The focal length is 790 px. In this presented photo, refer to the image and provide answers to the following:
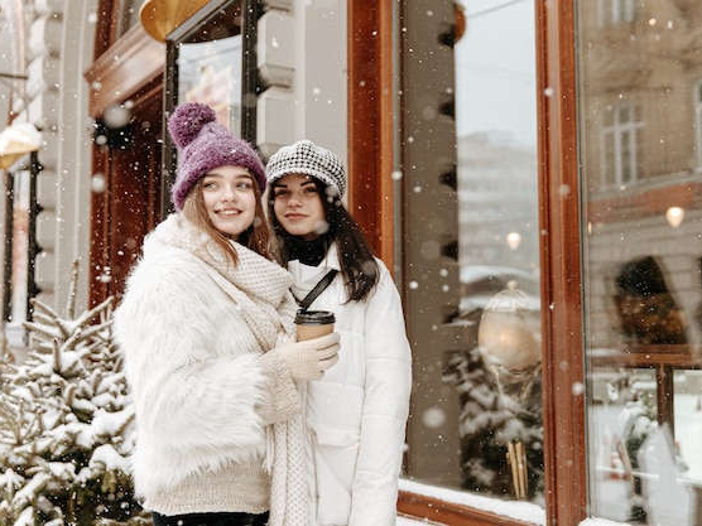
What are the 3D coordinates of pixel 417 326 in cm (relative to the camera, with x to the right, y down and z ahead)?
(37, 36, 446)

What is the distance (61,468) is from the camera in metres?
3.51

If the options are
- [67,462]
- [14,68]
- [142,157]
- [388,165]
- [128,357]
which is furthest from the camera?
[14,68]

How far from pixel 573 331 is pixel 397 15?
211 cm

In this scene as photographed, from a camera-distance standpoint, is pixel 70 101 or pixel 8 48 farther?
pixel 8 48

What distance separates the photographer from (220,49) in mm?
5322

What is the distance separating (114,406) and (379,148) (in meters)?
1.96

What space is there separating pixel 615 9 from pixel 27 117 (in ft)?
24.0

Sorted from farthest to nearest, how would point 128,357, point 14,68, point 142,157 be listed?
point 14,68, point 142,157, point 128,357

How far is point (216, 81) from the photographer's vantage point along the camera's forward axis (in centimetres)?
546

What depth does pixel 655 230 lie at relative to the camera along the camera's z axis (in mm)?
4014

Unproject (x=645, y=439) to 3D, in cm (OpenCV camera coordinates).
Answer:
(136, 82, 367)

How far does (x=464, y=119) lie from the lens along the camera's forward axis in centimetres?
470

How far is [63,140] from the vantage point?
27.8ft

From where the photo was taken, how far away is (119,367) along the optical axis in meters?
4.11

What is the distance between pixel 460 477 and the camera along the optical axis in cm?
415

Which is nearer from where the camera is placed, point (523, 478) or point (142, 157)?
point (523, 478)

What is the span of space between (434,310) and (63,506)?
2213 mm

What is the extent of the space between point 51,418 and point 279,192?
1.81 m

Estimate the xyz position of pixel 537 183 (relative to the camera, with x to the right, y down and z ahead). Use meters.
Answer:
(0.86, -0.37, 3.67)

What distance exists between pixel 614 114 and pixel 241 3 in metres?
2.32

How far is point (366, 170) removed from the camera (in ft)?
14.3

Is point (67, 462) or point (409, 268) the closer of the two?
point (67, 462)
